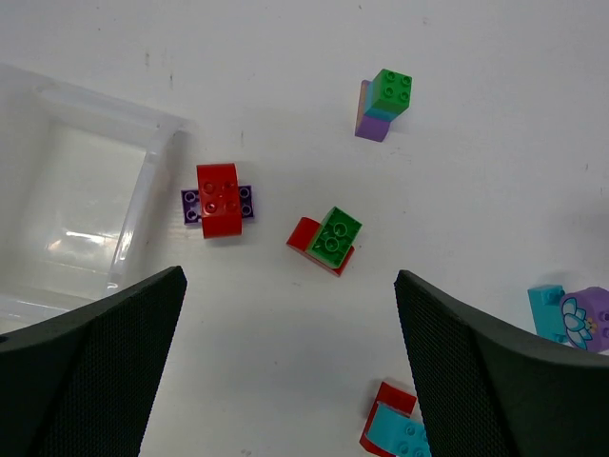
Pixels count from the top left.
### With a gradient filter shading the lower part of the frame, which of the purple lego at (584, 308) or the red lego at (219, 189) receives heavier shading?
The purple lego.

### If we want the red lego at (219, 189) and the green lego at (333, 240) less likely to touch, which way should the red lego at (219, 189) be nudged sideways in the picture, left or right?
Left.

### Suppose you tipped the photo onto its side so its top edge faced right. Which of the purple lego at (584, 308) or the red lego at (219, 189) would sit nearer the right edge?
The red lego.

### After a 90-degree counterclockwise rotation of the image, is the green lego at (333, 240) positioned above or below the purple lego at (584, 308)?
Below.

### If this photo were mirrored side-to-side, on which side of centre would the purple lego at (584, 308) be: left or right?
Left.

